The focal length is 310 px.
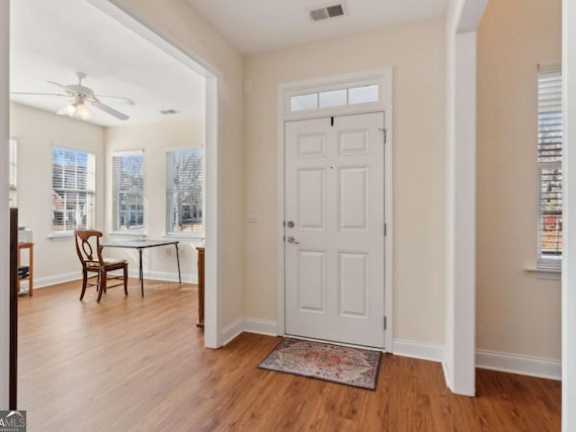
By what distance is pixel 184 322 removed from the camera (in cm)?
342

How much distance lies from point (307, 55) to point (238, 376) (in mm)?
2926

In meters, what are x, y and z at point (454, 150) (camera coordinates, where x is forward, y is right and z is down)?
(2.11, 1.14, -0.45)

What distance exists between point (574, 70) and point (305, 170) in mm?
2403

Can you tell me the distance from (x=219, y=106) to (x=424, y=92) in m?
1.81

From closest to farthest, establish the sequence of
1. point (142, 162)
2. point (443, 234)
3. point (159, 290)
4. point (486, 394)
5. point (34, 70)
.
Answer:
1. point (486, 394)
2. point (443, 234)
3. point (34, 70)
4. point (159, 290)
5. point (142, 162)

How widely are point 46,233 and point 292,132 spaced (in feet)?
15.2

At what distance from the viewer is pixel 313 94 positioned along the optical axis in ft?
9.84

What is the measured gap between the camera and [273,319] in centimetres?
312

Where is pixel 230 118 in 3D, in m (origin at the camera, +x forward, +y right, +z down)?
(2.98, -0.57, -0.95)

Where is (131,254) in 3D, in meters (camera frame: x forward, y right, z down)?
(5.72, -2.95, 0.72)

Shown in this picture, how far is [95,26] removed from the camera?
2.69 metres

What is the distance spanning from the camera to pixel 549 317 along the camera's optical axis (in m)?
2.33

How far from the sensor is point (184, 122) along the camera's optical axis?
542 centimetres

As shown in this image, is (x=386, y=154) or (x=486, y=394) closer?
(x=486, y=394)

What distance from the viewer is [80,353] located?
2.64m

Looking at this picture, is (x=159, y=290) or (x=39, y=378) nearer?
(x=39, y=378)

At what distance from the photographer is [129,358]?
2559 millimetres

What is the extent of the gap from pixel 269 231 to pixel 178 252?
291cm

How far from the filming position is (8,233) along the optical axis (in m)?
1.29

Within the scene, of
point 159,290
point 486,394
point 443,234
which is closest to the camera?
point 486,394

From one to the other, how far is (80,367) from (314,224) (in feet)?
7.47

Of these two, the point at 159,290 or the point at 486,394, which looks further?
the point at 159,290
